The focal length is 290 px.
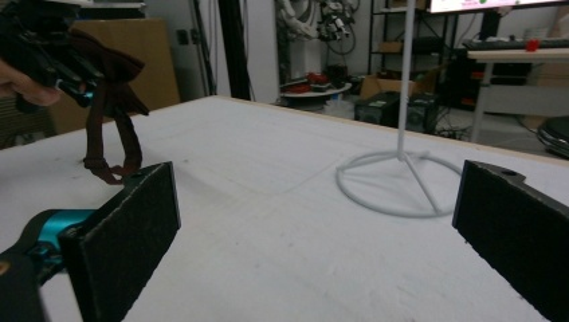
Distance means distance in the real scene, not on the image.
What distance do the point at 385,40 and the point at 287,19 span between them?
1153mm

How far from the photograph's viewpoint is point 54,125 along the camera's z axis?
1.69 meters

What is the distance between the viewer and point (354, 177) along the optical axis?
32.7 cm

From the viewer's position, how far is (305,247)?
0.23 metres

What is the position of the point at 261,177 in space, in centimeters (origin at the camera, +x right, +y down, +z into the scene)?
(-2.8, 2.0, 34.3)

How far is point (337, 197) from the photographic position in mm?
293

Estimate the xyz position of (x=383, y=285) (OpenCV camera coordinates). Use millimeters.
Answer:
(66, 84, 195)

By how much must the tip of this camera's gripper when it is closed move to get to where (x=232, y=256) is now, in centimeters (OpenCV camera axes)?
(-4.9, 6.9, 11.6)

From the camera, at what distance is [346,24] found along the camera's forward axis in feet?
10.08

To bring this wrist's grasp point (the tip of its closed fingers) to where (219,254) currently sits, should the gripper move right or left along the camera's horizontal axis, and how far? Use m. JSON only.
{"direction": "left", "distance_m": 0.061}

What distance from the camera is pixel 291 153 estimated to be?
0.40 m

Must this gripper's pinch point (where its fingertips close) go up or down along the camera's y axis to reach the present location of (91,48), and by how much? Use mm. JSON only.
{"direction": "up", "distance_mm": 99}

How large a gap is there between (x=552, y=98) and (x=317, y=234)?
1795 millimetres

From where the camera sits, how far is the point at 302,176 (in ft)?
1.11

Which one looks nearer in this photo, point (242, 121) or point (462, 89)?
point (242, 121)

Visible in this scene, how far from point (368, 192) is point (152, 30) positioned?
206.0 cm

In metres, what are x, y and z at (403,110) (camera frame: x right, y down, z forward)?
(0.113, -0.047, 0.277)

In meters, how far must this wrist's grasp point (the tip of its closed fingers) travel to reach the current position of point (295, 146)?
0.31

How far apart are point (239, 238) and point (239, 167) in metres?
0.14

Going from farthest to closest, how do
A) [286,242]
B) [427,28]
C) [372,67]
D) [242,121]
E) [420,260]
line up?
1. [372,67]
2. [427,28]
3. [242,121]
4. [286,242]
5. [420,260]

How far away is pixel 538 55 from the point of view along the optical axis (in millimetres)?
1048

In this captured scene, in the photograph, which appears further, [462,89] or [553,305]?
[462,89]

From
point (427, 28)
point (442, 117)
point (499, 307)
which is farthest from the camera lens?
point (427, 28)

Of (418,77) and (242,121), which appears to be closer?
(242,121)

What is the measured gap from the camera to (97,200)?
319mm

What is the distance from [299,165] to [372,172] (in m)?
0.09

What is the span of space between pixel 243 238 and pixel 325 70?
3506 mm
